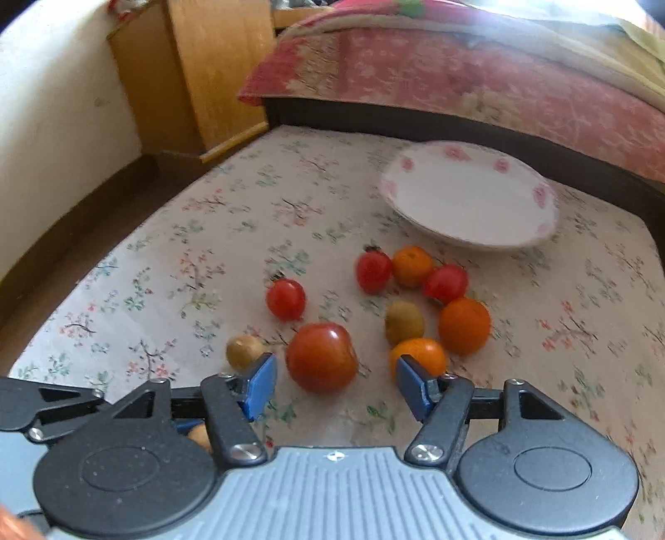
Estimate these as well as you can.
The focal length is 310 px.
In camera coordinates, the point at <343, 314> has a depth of 8.6 inches.
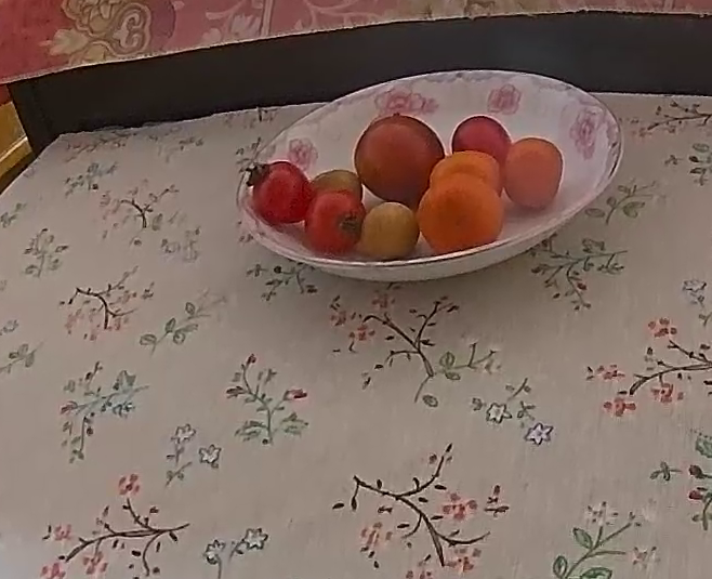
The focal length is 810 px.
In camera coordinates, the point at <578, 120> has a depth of 15.2 inches.
